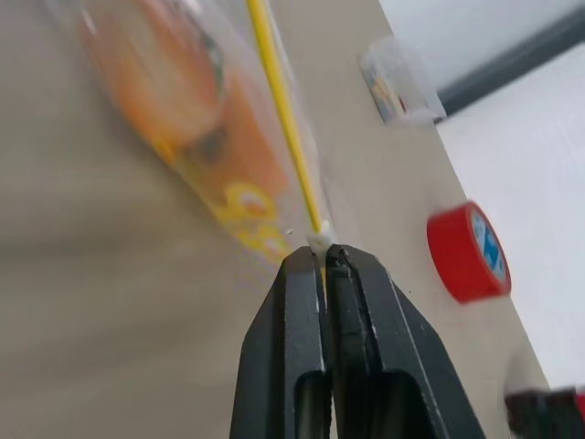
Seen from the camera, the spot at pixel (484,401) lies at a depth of 34 centimetres.
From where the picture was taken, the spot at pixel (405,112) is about 41 centimetres away.
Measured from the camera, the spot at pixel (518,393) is 37 centimetres away.
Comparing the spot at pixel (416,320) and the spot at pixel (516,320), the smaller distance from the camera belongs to the spot at pixel (416,320).
